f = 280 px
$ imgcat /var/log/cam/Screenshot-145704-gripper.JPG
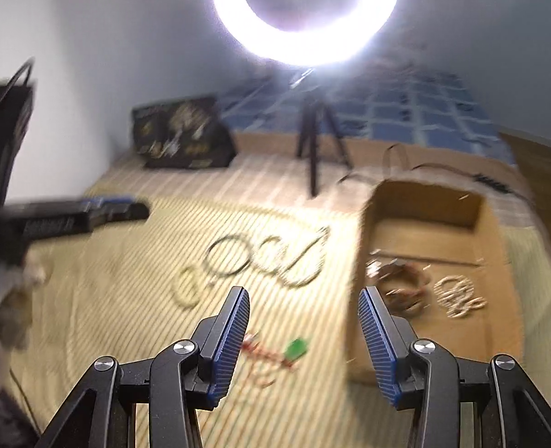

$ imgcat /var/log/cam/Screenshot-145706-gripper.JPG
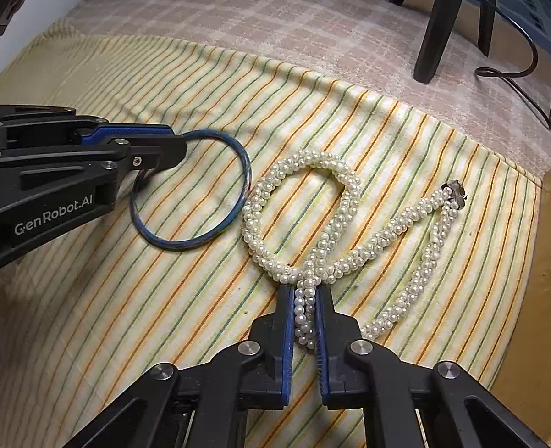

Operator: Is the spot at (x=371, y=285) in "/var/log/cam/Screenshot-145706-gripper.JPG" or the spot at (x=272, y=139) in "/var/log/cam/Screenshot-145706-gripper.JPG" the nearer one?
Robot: spot at (x=371, y=285) in "/var/log/cam/Screenshot-145706-gripper.JPG"
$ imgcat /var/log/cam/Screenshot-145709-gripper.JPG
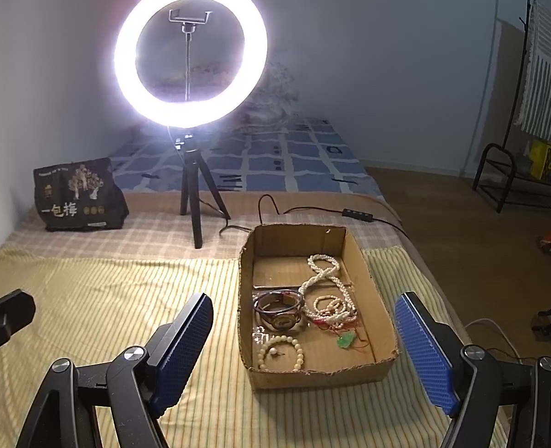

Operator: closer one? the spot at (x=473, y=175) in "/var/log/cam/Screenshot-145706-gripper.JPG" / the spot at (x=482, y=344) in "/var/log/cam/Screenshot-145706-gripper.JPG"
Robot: spot at (x=482, y=344) in "/var/log/cam/Screenshot-145706-gripper.JPG"
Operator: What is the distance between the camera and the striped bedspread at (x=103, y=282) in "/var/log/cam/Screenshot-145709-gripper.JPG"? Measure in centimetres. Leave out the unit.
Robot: 41.2
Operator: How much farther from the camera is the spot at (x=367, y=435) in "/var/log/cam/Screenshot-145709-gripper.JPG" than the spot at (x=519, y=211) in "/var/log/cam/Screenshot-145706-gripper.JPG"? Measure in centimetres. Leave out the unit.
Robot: 11.2
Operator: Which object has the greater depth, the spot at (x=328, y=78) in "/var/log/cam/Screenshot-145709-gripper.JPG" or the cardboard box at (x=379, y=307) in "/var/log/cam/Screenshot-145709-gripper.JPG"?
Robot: spot at (x=328, y=78) in "/var/log/cam/Screenshot-145709-gripper.JPG"
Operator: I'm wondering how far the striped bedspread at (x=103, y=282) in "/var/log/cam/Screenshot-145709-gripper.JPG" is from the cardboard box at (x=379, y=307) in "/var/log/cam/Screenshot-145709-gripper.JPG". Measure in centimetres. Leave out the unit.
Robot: 43.3
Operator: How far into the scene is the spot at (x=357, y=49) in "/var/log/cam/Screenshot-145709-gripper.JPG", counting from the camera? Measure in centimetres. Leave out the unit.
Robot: 141.3
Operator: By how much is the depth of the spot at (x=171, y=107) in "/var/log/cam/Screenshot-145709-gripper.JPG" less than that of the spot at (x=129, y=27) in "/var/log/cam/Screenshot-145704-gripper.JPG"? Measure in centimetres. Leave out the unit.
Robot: 13.2
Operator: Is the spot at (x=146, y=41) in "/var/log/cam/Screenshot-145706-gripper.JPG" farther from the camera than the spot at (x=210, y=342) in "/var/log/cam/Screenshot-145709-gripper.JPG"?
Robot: Nope.
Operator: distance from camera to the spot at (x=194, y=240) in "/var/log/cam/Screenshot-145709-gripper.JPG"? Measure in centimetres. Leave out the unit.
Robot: 52.2
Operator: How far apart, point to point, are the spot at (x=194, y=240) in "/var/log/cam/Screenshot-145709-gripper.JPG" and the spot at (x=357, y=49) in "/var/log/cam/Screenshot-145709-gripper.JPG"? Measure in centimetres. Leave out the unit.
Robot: 153.3
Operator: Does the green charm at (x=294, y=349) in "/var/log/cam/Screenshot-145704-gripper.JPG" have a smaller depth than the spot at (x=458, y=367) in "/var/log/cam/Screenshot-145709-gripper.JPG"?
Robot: Nope.
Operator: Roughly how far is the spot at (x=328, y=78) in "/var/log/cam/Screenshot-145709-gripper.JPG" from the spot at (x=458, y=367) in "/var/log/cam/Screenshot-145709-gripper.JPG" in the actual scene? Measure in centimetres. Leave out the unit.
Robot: 174.4
